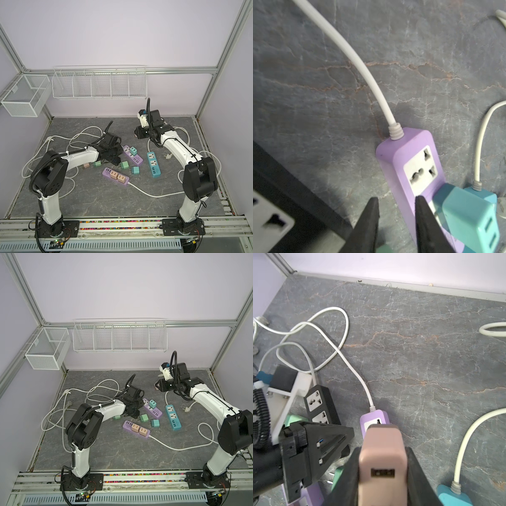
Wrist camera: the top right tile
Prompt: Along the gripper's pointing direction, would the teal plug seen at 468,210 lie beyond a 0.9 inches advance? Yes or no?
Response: no

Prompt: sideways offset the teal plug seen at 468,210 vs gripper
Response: 2.4 inches to the right

